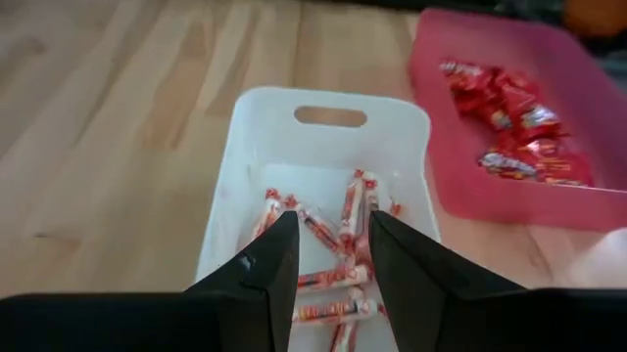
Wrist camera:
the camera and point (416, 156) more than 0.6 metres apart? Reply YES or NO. NO.
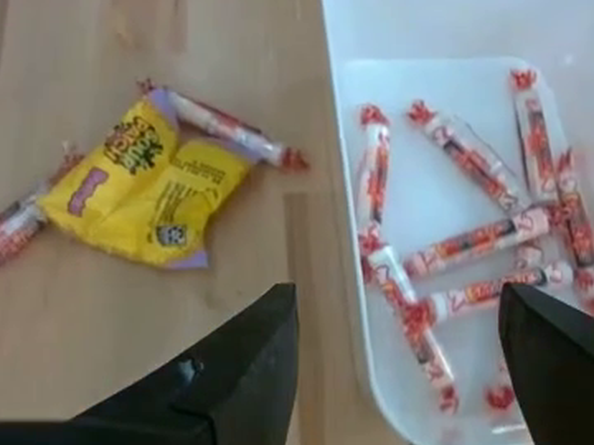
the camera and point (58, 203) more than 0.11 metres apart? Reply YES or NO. YES.
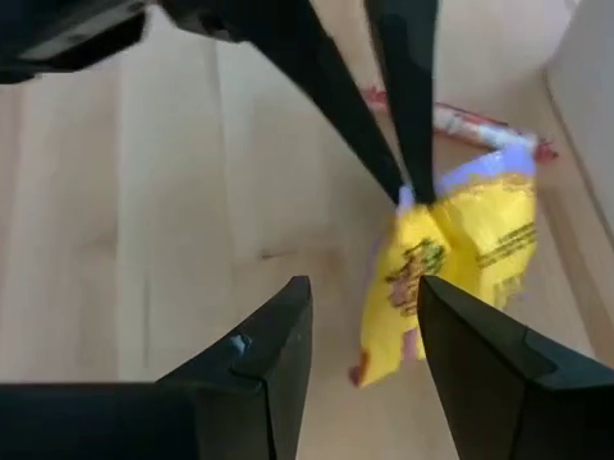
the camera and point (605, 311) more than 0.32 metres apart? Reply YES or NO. NO.
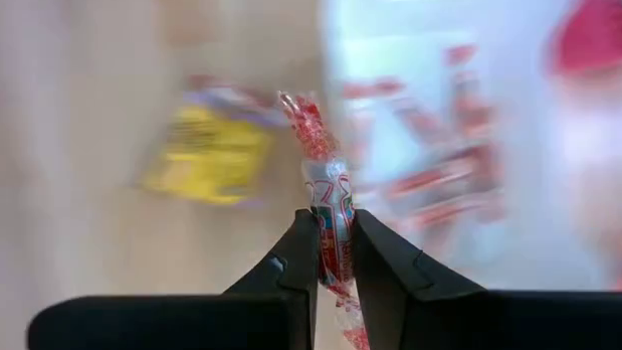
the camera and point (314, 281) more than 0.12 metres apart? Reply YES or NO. NO.
